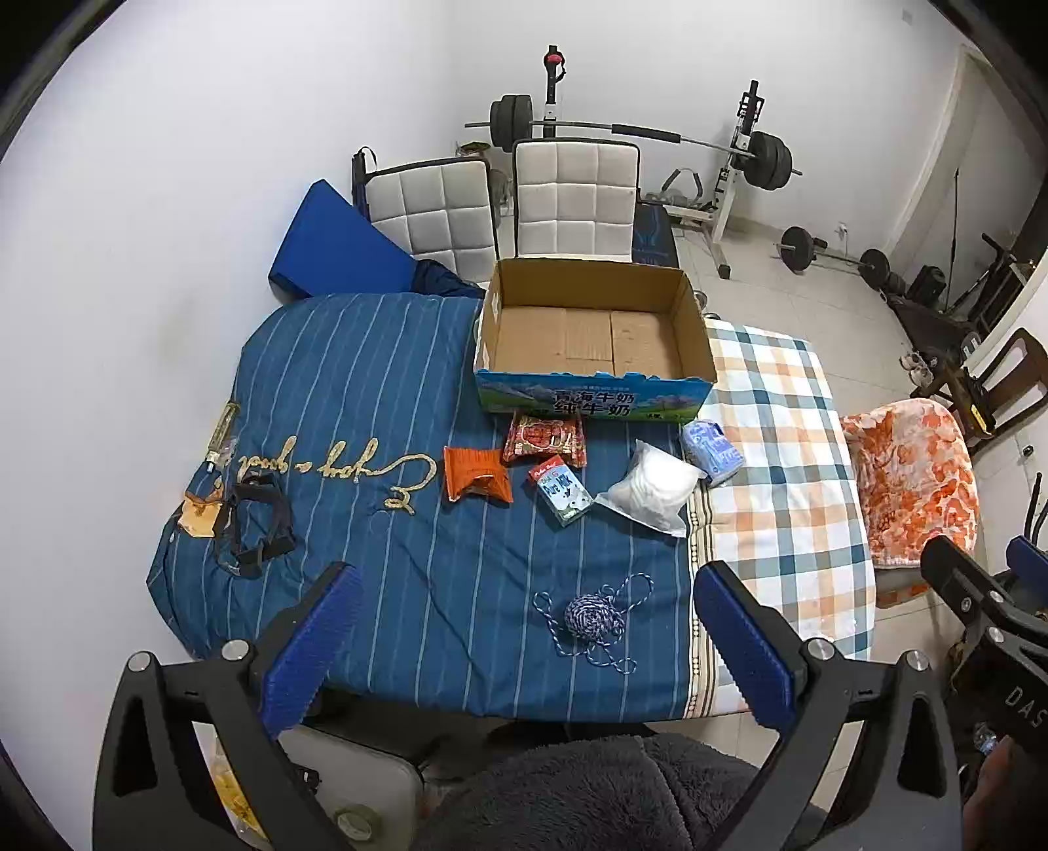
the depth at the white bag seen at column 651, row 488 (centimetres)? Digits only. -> 48.9
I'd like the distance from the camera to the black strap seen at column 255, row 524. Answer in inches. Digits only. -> 19.8
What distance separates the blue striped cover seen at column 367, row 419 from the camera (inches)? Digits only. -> 23.5
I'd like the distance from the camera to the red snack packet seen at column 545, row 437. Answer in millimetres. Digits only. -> 556
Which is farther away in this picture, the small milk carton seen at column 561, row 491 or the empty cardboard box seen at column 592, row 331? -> empty cardboard box
